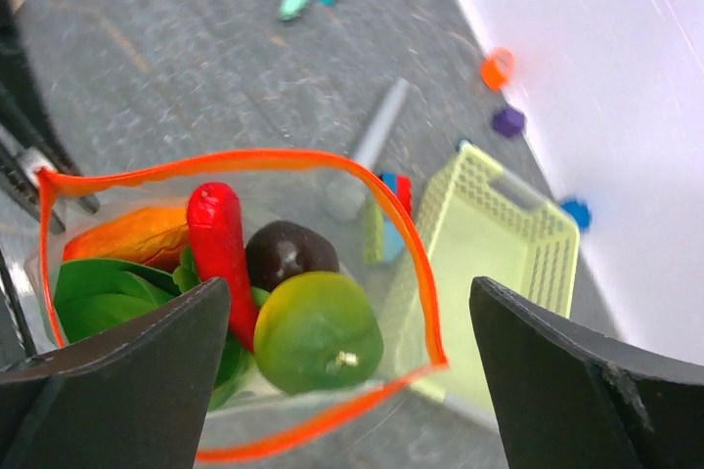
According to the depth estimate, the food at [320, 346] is 22 cm from the camera.
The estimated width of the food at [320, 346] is 7 cm.
